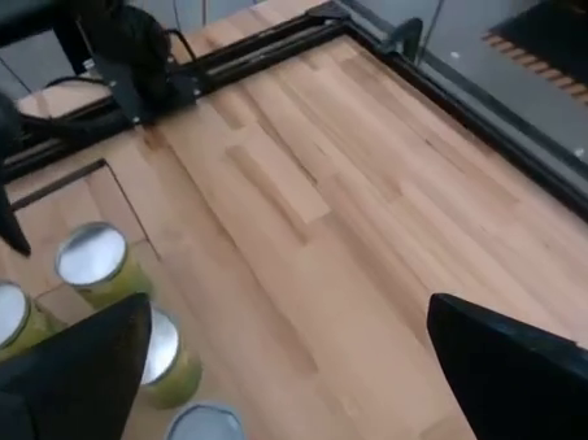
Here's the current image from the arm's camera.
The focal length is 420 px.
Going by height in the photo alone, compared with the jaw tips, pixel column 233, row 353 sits lower.
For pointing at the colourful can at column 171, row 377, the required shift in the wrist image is down.
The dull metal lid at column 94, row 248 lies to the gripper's left.
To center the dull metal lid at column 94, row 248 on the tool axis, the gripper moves 16.4 centimeters to the left and 9.4 centimeters down.
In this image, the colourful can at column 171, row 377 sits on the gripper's left.
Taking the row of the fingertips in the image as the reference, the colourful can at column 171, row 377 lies below it.
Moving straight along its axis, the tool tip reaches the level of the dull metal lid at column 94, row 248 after 26.9 centimeters.
